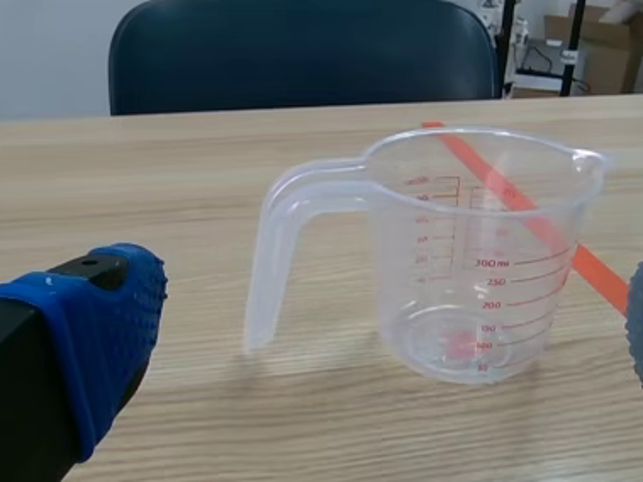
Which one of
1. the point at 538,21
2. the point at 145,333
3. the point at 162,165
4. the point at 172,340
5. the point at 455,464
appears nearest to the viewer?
the point at 145,333

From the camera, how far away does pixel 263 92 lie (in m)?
0.76

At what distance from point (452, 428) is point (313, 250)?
0.16 metres

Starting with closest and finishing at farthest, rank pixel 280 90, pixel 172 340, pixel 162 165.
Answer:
pixel 172 340 → pixel 162 165 → pixel 280 90

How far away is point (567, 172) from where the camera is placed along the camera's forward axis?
0.28 metres

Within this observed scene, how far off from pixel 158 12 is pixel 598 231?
1.691 ft

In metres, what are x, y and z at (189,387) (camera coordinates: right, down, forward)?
(-0.055, 0.062, 0.276)

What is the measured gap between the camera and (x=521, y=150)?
0.972 feet

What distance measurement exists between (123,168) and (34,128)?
0.14 metres

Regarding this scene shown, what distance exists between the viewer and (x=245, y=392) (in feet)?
0.90

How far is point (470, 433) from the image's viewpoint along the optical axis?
0.25 meters

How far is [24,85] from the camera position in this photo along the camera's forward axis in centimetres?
168.7

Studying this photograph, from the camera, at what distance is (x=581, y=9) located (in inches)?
74.49

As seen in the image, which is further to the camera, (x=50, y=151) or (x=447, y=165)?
(x=50, y=151)

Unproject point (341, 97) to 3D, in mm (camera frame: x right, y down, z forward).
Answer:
(24, -166, 787)

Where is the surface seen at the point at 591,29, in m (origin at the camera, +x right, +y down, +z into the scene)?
(0.942, -0.736, 2.353)

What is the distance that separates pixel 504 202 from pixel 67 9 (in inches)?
62.62

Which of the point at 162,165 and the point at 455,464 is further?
the point at 162,165

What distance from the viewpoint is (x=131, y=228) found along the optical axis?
0.41m

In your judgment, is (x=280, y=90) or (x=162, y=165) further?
(x=280, y=90)

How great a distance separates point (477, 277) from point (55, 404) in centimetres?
17.6

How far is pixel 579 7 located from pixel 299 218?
1.88m

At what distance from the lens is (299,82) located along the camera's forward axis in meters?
0.77
